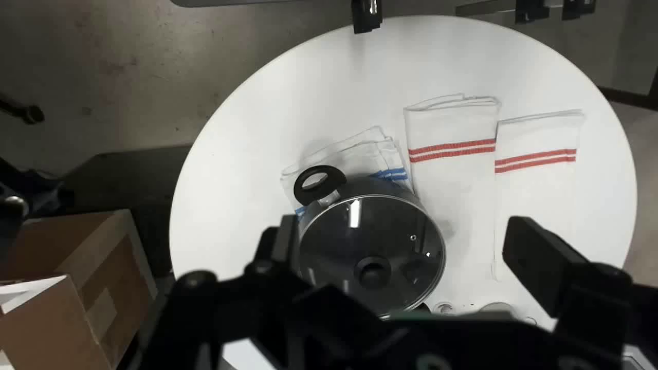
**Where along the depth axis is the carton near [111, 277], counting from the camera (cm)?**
89.5

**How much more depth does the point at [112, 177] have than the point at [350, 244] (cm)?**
63.8

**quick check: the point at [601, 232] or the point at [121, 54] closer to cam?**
point at [601, 232]

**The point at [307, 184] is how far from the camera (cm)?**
60.6

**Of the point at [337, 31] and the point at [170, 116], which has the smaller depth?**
point at [337, 31]

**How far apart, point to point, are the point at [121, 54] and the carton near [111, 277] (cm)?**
82.7

